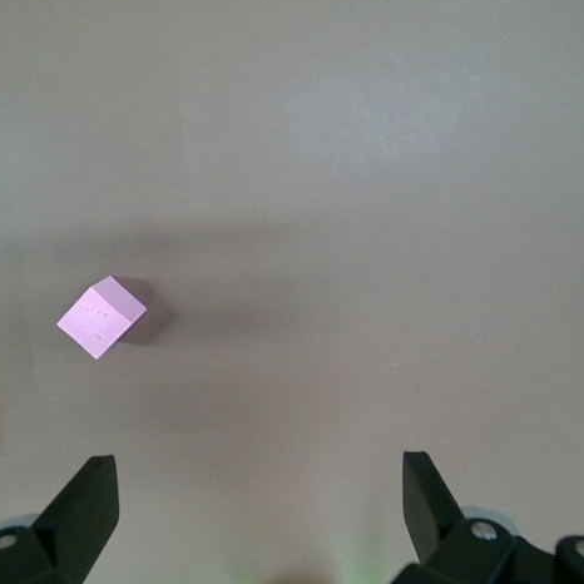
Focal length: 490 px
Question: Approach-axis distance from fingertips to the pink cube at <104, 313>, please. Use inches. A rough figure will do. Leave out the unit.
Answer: 15

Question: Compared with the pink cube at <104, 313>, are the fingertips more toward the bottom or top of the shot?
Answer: bottom

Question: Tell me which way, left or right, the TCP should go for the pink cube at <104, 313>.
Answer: left

